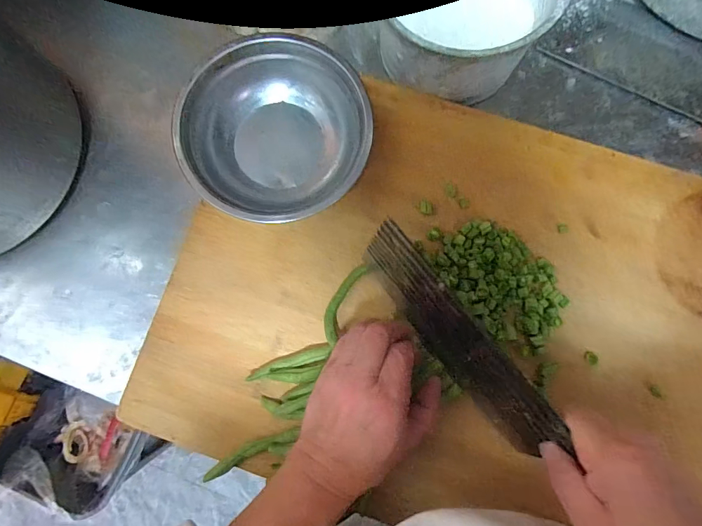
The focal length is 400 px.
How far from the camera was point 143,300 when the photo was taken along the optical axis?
14.78 inches

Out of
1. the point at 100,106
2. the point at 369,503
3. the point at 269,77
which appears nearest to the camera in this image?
the point at 369,503

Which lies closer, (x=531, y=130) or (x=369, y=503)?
(x=369, y=503)

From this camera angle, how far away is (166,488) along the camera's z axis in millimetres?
1074

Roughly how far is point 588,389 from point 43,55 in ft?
1.795

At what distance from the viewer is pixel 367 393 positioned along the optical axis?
0.265m

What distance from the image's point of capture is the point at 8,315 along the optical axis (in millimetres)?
369

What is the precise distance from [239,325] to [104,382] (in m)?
0.138

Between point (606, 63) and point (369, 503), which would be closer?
point (369, 503)

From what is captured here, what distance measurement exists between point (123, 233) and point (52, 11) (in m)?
0.199

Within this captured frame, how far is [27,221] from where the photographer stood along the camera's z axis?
0.353 meters

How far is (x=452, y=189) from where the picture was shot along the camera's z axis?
359 mm

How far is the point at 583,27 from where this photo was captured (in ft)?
1.322

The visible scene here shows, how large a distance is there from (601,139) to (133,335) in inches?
19.02

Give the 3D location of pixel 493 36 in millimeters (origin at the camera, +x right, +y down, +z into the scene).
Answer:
(128, -204, 363)

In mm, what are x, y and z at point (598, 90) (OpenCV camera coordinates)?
(241, -169, 396)

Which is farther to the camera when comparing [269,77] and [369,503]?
[269,77]

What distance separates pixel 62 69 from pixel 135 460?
0.705 meters

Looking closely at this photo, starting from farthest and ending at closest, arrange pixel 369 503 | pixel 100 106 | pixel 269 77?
1. pixel 100 106
2. pixel 269 77
3. pixel 369 503

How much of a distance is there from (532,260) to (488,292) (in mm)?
52

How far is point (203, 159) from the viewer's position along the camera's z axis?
336 mm

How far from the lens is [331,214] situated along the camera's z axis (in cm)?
35.8

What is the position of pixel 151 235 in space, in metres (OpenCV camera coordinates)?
(-0.192, -0.026, 0.382)
